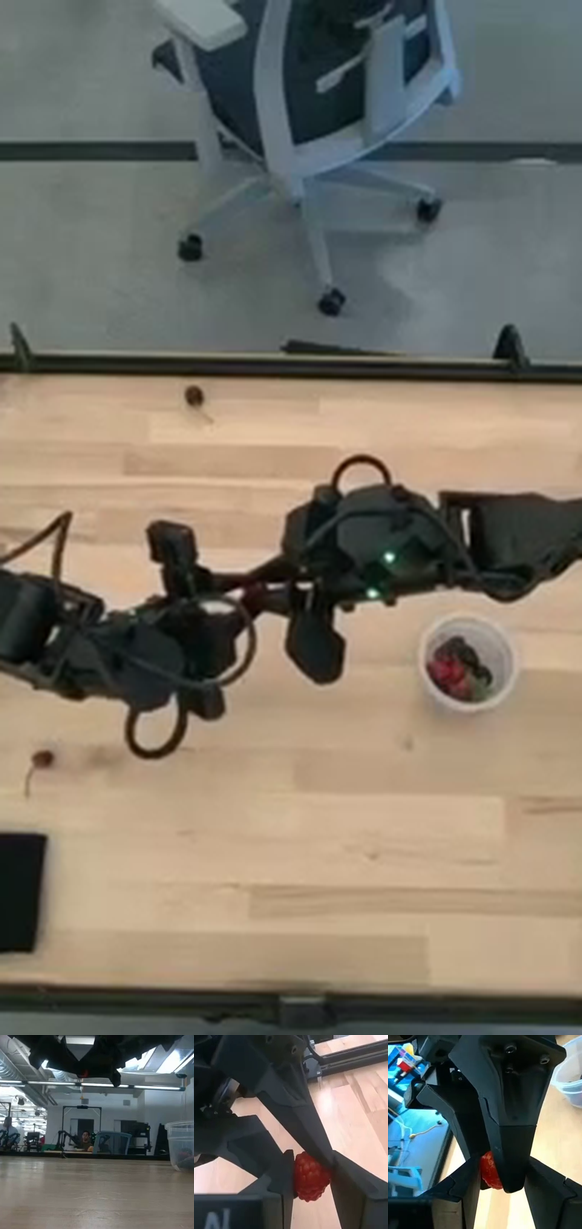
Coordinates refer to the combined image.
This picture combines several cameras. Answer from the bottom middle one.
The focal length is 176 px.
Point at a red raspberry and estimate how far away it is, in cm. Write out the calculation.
Pixel: (312, 1176)
Endpoints: (296, 1194), (318, 1162)
Apparent size = √((318 − 296)² + (1194 − 1162)²) = 39 px
True size ≈ 2.1 cm
Depth = focal length × true size ÷ apparent size = 176 × 2.1 ÷ 39 = 9.5 cm
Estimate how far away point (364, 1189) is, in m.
0.06
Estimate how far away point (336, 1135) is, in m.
0.35
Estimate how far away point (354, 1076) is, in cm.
44.6
